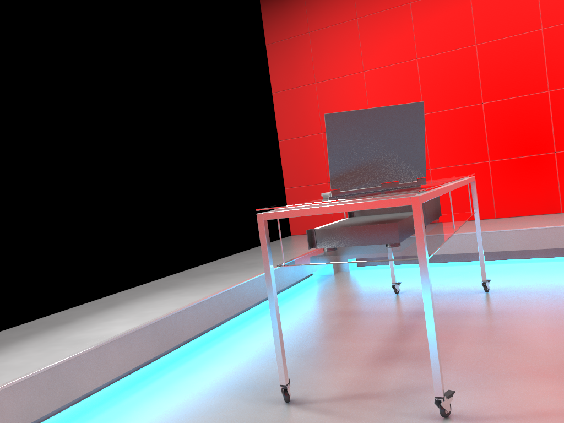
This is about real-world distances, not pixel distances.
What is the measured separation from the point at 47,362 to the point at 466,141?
3.71m

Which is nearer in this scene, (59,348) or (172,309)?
(59,348)

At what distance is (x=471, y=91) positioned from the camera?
4219mm

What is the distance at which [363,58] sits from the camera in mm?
4616

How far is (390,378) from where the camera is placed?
1.81 metres

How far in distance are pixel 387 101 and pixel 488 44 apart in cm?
95

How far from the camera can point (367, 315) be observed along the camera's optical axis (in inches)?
106

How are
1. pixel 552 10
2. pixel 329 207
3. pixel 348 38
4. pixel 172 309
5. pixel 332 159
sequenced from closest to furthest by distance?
1. pixel 329 207
2. pixel 332 159
3. pixel 172 309
4. pixel 552 10
5. pixel 348 38

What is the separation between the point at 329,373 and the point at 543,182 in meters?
3.01

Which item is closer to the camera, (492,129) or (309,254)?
(309,254)

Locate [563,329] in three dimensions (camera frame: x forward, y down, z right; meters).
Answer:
(2.07, 0.50, 1.19)

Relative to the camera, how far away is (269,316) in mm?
2938

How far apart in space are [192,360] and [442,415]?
4.09ft

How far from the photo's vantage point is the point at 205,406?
1.78 m

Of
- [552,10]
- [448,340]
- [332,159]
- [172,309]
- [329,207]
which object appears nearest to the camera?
[329,207]

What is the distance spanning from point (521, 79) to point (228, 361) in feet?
11.0

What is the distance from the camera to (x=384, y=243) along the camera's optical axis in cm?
180

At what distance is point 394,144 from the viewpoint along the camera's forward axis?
1664 millimetres

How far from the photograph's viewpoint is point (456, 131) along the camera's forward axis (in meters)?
4.30

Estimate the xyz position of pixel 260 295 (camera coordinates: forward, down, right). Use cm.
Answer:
(294, 51, -13)

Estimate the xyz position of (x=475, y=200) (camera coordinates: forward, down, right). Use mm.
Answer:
(2773, -61, 1099)

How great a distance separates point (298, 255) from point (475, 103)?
82.1 inches

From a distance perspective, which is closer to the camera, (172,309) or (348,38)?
(172,309)
